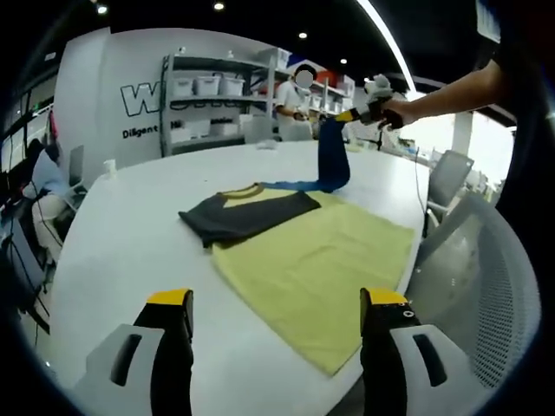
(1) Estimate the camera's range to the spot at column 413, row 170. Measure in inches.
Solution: 42.6 in
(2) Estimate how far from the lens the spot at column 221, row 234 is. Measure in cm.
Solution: 28.6 cm
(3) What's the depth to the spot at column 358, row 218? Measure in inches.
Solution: 15.6 in
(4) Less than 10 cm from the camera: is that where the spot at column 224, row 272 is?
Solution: no
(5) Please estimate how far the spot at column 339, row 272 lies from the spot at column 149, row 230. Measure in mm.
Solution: 357 mm
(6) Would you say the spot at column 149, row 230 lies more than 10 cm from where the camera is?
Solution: yes
